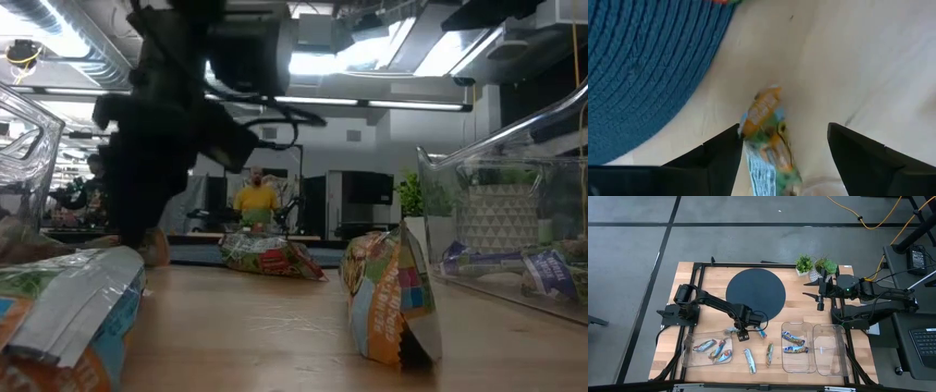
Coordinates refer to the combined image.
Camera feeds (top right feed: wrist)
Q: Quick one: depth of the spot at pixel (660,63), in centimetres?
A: 10.0 centimetres
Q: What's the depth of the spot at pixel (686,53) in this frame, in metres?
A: 0.099 metres
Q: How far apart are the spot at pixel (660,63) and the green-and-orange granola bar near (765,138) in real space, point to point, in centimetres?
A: 7.5 centimetres
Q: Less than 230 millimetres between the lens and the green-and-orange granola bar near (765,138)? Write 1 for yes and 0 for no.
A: 1
